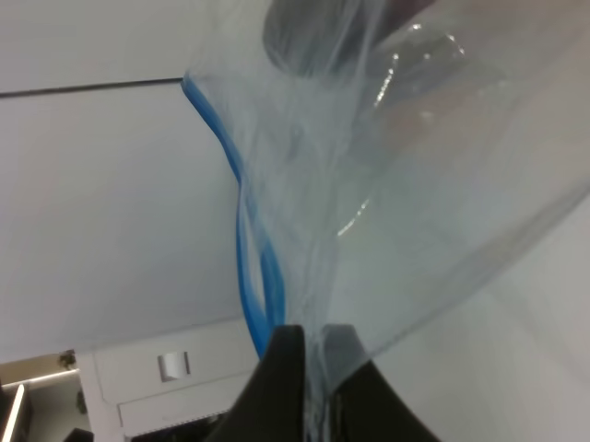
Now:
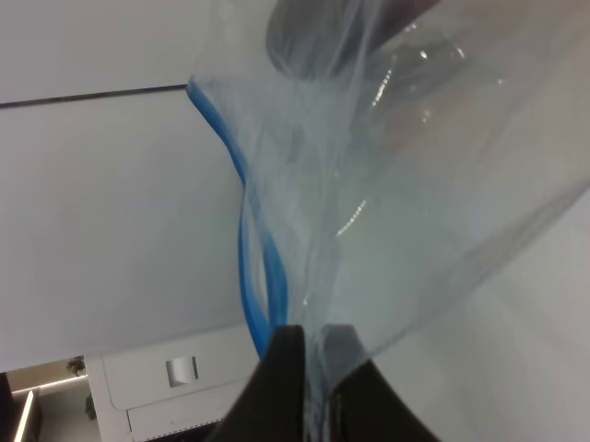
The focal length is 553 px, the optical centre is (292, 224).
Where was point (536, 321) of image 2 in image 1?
[530, 319]
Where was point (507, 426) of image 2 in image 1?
[500, 424]
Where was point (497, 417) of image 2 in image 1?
[490, 415]
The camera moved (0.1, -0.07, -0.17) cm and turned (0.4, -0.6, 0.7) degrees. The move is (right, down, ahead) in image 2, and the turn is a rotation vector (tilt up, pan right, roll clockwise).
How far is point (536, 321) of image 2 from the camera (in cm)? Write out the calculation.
In image 1: (530, 319)
Lens distortion: small
Corrected for the turn = (530, 319) rotated by (-0.4, 0.6, -0.7) degrees = (538, 320)
Disparity in x = 538 − 536 = 2 px, too small to triangulate
Estimated depth ≈ 28.5 cm
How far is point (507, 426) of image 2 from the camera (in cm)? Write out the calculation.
In image 1: (500, 424)
Lens distortion: small
Corrected for the turn = (500, 424) rotated by (-0.4, 0.6, -0.7) degrees = (510, 427)
Disparity in x = 510 − 507 = 3 px, too small to triangulate
Estimated depth ≈ 31.8 cm
